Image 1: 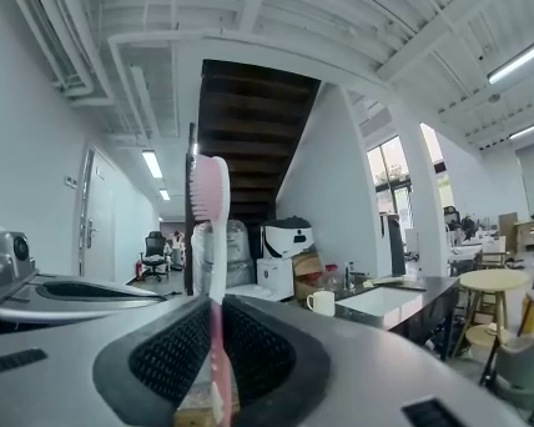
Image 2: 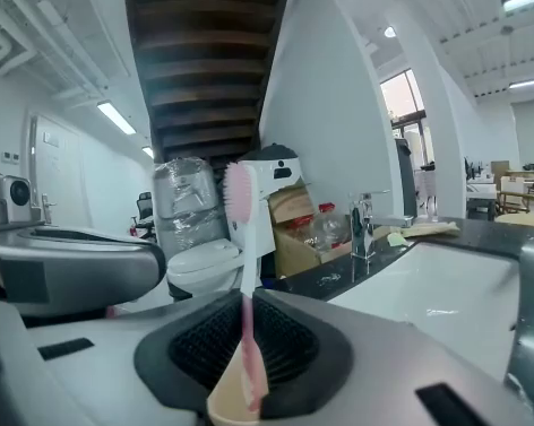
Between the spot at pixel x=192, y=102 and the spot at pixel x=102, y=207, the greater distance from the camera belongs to the spot at pixel x=102, y=207.
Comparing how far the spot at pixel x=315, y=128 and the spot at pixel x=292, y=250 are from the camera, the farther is the spot at pixel x=315, y=128.
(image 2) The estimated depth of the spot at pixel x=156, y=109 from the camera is 1.4 m.
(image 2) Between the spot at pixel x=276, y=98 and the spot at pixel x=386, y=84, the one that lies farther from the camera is the spot at pixel x=386, y=84.
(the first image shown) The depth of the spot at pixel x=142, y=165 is 3.3 m.
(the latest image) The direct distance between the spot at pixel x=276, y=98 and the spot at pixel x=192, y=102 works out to 0.9 m.
